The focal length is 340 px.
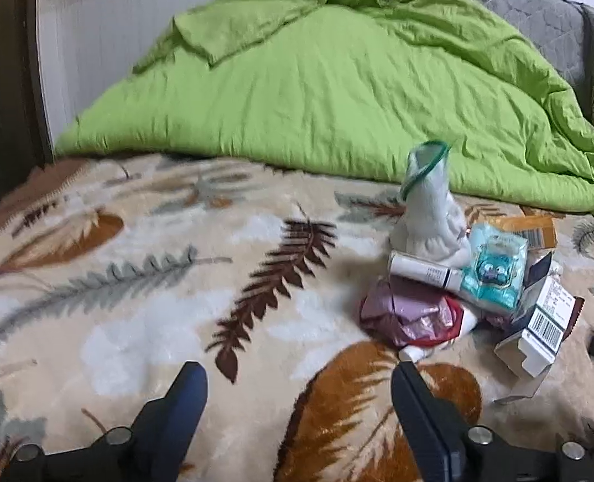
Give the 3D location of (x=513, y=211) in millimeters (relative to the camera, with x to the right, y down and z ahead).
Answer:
(352, -57, 474)

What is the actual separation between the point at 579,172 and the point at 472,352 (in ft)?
1.86

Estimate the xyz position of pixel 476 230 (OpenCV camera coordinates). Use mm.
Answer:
(154, -13, 264)

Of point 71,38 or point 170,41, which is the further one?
point 71,38

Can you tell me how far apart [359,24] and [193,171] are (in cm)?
48.1

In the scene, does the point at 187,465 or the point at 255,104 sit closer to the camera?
the point at 187,465

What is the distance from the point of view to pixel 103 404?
0.549ft

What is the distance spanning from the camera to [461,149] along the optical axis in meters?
0.54

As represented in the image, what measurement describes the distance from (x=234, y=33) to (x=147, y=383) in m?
0.60

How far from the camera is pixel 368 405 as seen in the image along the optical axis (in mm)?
189

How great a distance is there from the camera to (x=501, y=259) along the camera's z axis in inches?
9.54

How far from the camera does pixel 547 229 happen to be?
0.28 metres

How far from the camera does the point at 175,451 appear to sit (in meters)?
0.07

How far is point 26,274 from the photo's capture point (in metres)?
0.28

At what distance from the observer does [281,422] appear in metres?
0.17

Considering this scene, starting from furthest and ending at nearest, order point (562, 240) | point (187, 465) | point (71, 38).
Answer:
point (71, 38), point (562, 240), point (187, 465)

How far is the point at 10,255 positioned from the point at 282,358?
0.35 m

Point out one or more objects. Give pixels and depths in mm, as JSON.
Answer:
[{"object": "leaf-patterned blanket", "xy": [125, 309], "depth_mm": 248}, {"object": "teal wipes pack", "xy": [493, 268], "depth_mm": 240}, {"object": "white tube", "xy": [424, 268], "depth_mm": 209}, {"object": "green quilt", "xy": [358, 83], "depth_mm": 556}, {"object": "white barcode box", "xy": [543, 323], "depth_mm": 193}, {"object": "crumpled pink wrapper", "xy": [405, 318], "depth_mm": 221}]
